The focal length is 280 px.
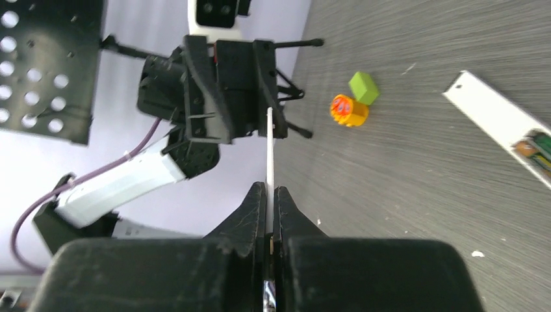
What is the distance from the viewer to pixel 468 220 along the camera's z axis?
271mm

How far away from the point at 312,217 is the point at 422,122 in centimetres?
27.6

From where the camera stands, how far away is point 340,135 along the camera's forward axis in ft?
1.646

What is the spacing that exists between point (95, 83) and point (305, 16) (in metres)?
0.559

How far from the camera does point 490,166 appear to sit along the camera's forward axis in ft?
0.861

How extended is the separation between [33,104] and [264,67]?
51.2 cm

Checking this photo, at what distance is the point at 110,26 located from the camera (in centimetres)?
62.6

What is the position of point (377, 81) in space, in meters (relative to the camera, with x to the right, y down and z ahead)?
(0.155, -0.117, 0.435)

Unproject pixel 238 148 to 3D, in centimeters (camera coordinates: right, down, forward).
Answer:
(-11.6, -2.6, 85.3)

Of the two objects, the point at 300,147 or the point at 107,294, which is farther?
the point at 300,147

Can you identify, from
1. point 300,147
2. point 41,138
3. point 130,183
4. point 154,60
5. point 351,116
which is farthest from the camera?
point 41,138

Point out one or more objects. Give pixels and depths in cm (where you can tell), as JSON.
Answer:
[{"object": "thin white strip", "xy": [269, 146]}, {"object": "remote", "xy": [493, 114], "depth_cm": 24.6}, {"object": "orange-and-green toy", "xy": [353, 103], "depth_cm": 43.4}]

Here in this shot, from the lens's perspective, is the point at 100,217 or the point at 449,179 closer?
the point at 449,179

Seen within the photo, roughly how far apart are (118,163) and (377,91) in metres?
0.397

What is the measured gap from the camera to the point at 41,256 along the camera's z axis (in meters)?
0.728

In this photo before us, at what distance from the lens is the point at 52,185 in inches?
28.60

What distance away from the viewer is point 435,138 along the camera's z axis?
1.057ft

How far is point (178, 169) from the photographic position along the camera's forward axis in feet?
1.282
